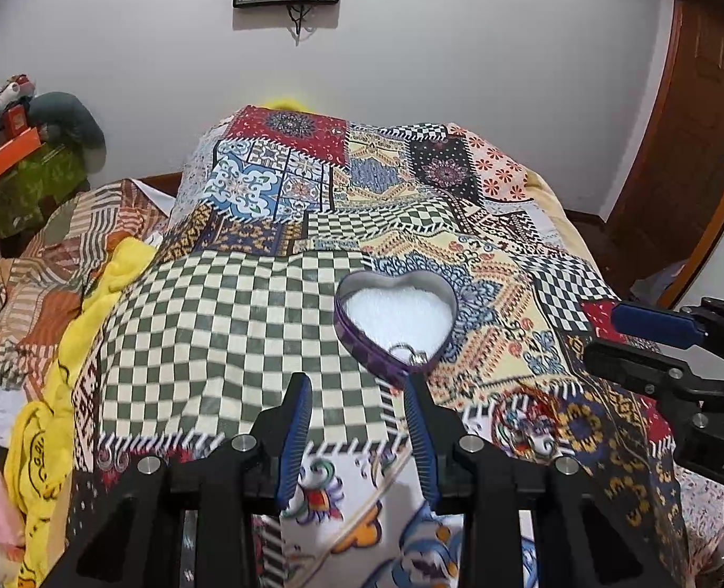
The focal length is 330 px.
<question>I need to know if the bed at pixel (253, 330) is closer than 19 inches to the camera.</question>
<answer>yep</answer>
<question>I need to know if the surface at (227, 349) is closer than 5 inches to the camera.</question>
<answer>nope</answer>
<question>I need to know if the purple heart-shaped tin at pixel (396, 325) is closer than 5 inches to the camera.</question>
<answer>nope</answer>
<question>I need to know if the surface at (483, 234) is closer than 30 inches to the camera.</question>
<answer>yep</answer>
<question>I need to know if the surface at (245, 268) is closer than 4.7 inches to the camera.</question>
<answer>nope</answer>
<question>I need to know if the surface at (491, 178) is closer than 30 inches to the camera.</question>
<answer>yep</answer>
